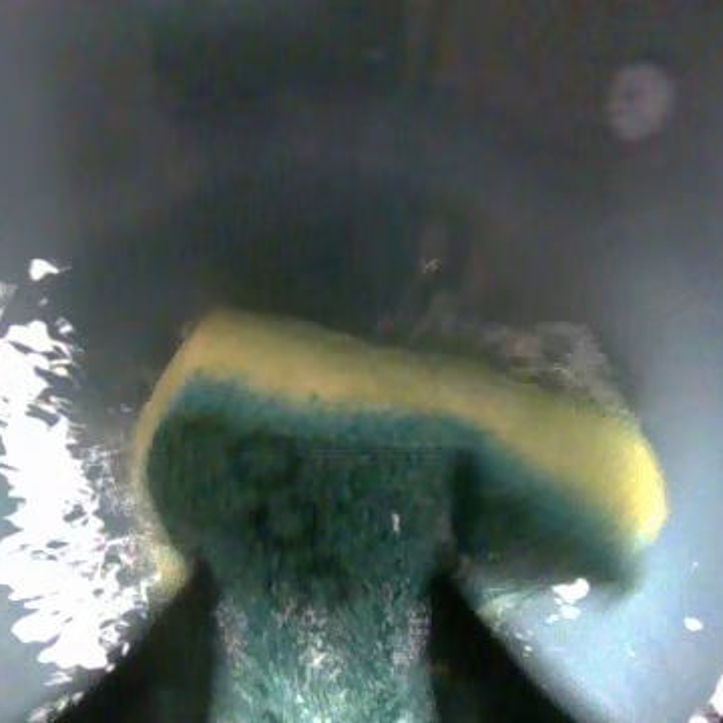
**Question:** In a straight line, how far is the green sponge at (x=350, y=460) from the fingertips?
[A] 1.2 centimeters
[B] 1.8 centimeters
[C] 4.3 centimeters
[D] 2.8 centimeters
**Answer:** [D]

